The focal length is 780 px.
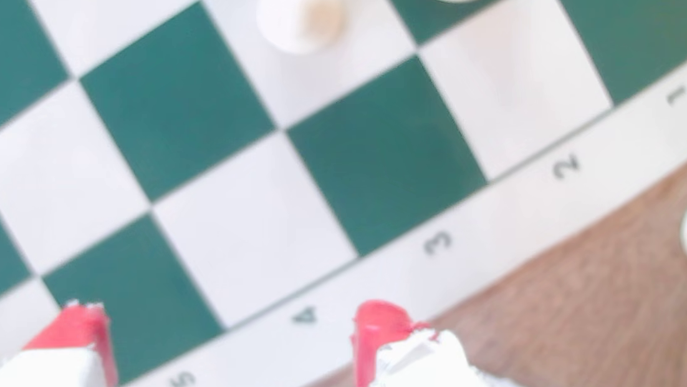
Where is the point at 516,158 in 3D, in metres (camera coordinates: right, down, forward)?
(0.042, -0.008, 0.183)

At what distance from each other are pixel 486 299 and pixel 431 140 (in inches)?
1.74

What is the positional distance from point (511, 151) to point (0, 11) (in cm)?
13.0

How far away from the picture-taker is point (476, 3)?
0.571 feet

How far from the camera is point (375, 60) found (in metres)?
0.176

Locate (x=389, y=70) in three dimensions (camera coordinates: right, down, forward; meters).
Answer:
(0.011, -0.028, 0.177)

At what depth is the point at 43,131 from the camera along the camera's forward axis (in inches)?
6.96

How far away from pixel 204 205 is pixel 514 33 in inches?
3.33

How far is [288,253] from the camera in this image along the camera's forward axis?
0.186 m

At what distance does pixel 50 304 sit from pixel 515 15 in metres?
0.137

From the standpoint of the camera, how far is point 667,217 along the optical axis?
0.621 ft

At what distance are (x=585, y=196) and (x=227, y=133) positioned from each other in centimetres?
9.0

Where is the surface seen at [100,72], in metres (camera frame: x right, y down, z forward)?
(-0.057, -0.029, 0.174)

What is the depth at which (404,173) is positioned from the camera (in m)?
0.183

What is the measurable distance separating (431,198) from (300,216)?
1.25 inches

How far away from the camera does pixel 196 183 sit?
0.595ft

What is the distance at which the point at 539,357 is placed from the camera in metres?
0.197

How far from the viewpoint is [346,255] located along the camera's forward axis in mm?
187
